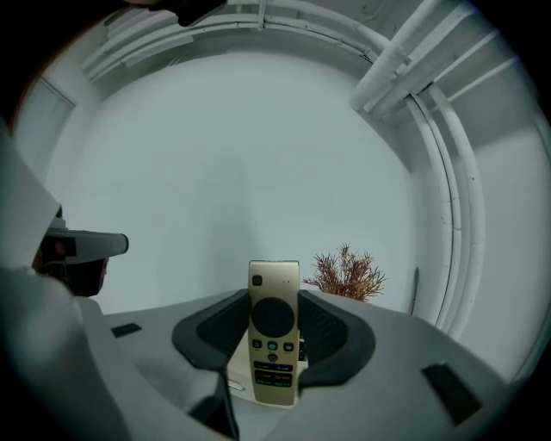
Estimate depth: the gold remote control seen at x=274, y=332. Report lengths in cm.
8.6 cm
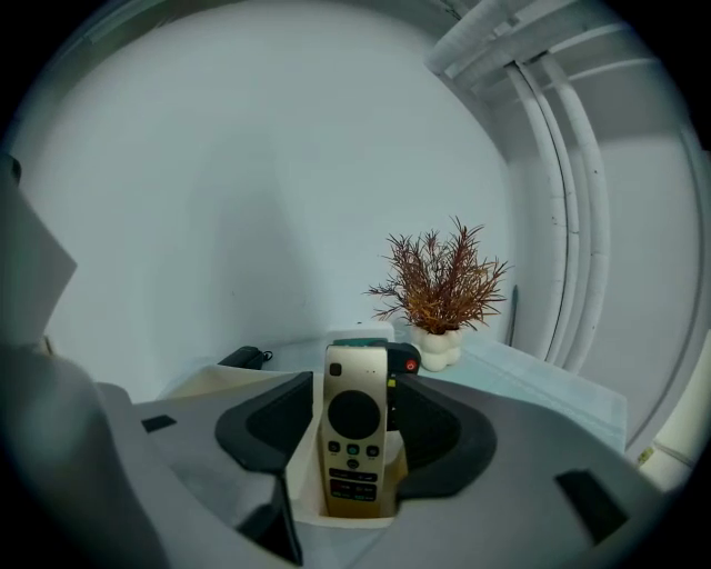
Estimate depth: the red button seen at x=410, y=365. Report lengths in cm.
12.0 cm
